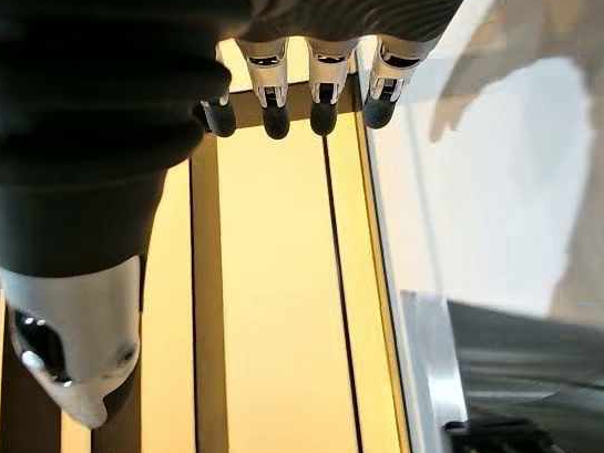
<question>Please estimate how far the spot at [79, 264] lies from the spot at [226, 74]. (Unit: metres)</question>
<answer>~0.044 metres</answer>
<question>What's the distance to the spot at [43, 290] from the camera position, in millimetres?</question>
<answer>~61 millimetres</answer>
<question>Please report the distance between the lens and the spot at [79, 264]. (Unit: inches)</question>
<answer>~2.4 inches</answer>
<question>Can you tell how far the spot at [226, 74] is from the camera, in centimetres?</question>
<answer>~6.6 centimetres</answer>
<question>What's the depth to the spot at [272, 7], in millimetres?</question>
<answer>~66 millimetres</answer>
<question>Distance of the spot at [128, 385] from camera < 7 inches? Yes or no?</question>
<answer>yes</answer>
